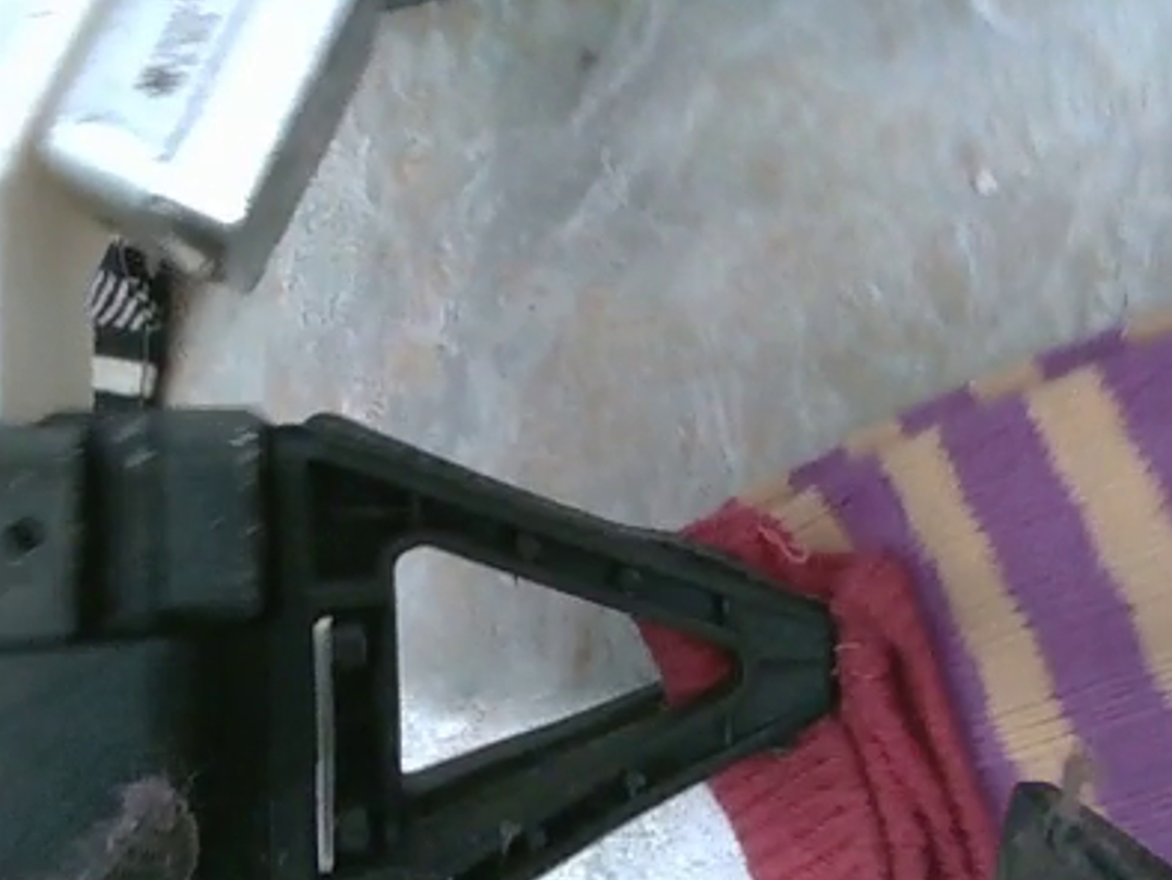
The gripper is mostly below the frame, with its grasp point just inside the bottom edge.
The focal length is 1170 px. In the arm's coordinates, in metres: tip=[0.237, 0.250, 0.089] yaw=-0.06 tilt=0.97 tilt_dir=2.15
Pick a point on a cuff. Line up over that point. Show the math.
Cuff: pixel (884, 842)
Spot straight below the gripper: (978, 813)
Offset right in the picture ≈ -0.012 m
Offset up in the picture ≈ -0.004 m
Picture right, in the arm's axes = (cos(yaw), sin(yaw)) = (cos(-0.06), sin(-0.06)) = (0.998, -0.060)
Picture up, in the arm's axes = (-sin(yaw), cos(yaw)) = (0.060, 0.998)
Move = offset right · picture right + offset up · picture up = -0.012 · (0.998, -0.060) + (-0.004) · (0.060, 0.998) = (-0.012, -0.003) m
Target = tip + move = (0.237, 0.250) + (-0.012, -0.003) = (0.225, 0.247) m
Distance to move = √((-0.012)² + (-0.003)²) = 0.012 m
Lined up to begin with (within 0.02 m)? 0.012 < 0.02, so yes
